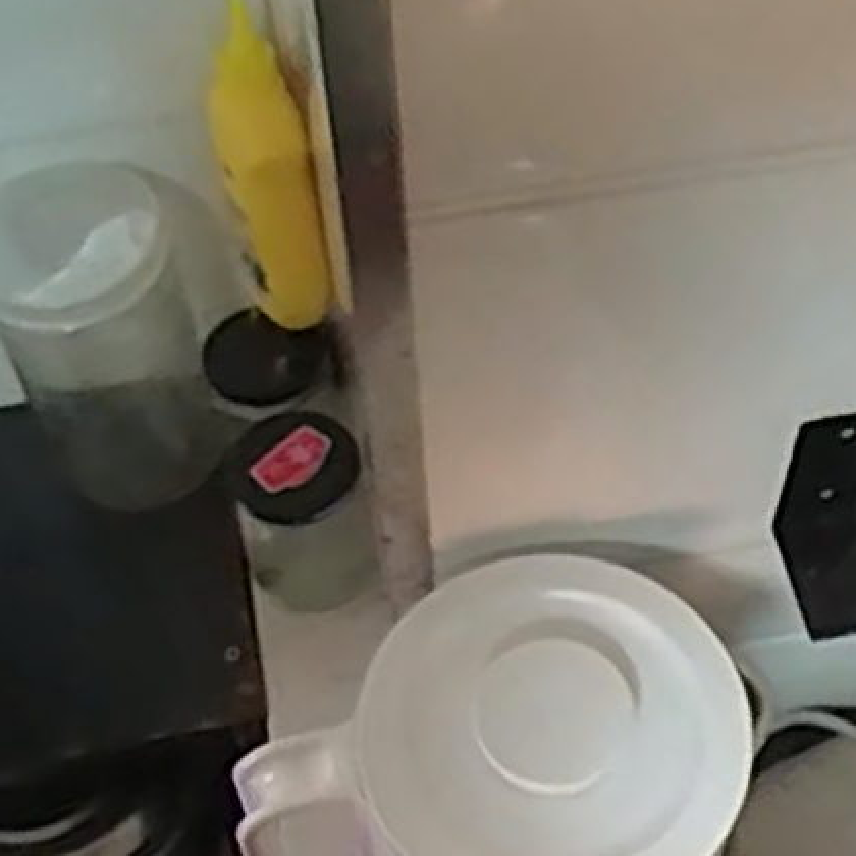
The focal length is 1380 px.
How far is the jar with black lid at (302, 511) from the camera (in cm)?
72.3
